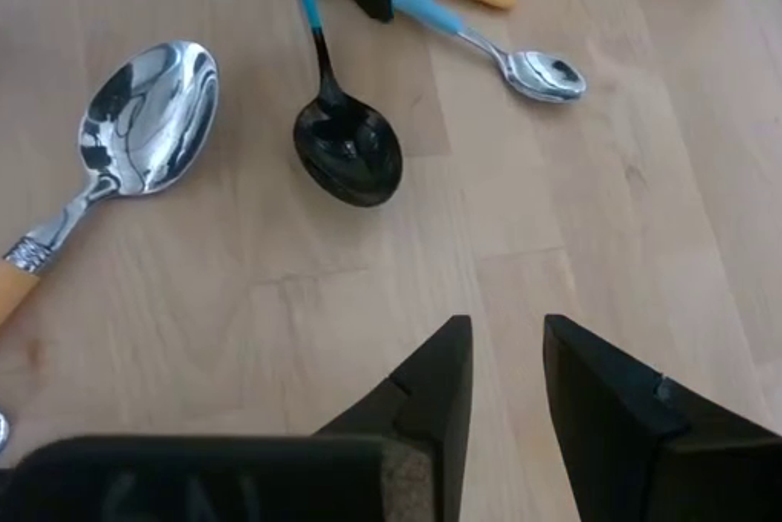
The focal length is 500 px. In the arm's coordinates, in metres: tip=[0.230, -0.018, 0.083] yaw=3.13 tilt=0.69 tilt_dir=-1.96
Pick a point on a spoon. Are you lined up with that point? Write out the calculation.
Spoon: at (146, 120)
Going straight down, the gripper lands at: (414, 357)
Gap right in the picture ≈ -0.103 m
Gap up in the picture ≈ 0.078 m
Picture right, in the arm's axes = (cos(yaw), sin(yaw)) = (cos(3.13), sin(3.13)) = (-1.000, 0.012)
Picture up, in the arm's axes = (-sin(yaw), cos(yaw)) = (-0.012, -1.000)
Move = gap right · picture right + gap up · picture up = -0.103 · (-1.000, 0.012) + 0.078 · (-0.012, -1.000) = (0.102, -0.079) m
Goal = tip + move = (0.230, -0.018) + (0.102, -0.079) = (0.332, -0.097) m
Length of the move = √(0.102² + (-0.079)²) = 0.129 m
Lined up (within 0.02 m)? 0.129 ≥ 0.02, so no
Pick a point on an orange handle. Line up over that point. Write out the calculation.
Orange handle: at (6, 284)
Going straight down, the gripper lands at: (414, 357)
Gap right in the picture ≈ -0.135 m
Gap up in the picture ≈ 0.018 m
Picture right, in the arm's axes = (cos(yaw), sin(yaw)) = (cos(3.13), sin(3.13)) = (-1.000, 0.012)
Picture up, in the arm's axes = (-sin(yaw), cos(yaw)) = (-0.012, -1.000)
Move = gap right · picture right + gap up · picture up = -0.135 · (-1.000, 0.012) + 0.018 · (-0.012, -1.000) = (0.135, -0.020) m
Goal = tip + move = (0.230, -0.018) + (0.135, -0.020) = (0.365, -0.038) m
Length of the move = √(0.135² + (-0.020)²) = 0.136 m
Lined up to begin with (within 0.02 m)? 0.136 ≥ 0.02, so no
